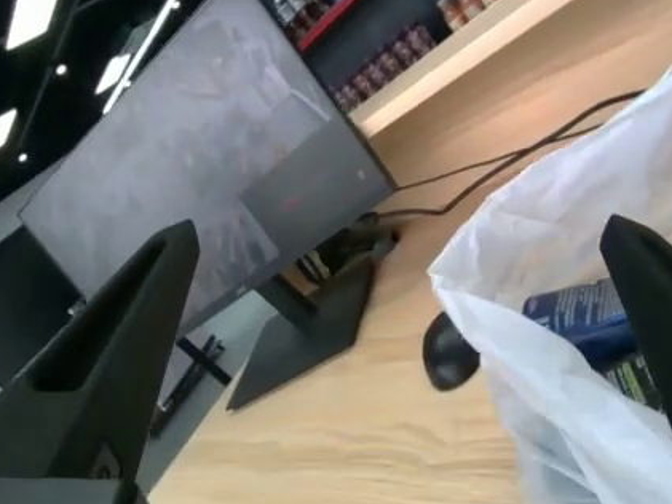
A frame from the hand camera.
the blue packet @ [581, 316] camera distance (m) ... 0.284
point [69, 63] depth (from camera) (m) ... 4.438
farther one between point [564, 240] and point [502, 158] ... point [502, 158]
which farther point [610, 77] vs point [613, 153] ... point [610, 77]
point [407, 212] camera distance (m) ... 0.682
depth reading for point [187, 123] (m) ... 0.589
distance from the blue packet @ [581, 316] to point [502, 158] (m) ... 0.338
